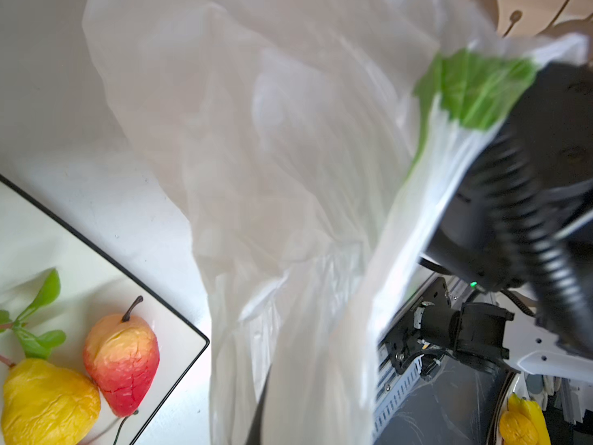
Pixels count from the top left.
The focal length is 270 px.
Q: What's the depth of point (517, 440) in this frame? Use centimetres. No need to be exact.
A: Roughly 60 centimetres from the viewpoint.
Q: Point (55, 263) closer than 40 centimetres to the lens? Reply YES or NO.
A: YES
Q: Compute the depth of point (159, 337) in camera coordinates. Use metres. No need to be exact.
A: I'd estimate 0.24 metres.
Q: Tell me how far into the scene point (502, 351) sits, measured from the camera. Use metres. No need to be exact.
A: 0.36 metres or so.
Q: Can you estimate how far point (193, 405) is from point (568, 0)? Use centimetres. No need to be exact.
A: They're about 76 centimetres apart.
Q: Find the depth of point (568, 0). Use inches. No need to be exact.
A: Estimated at 18 inches.
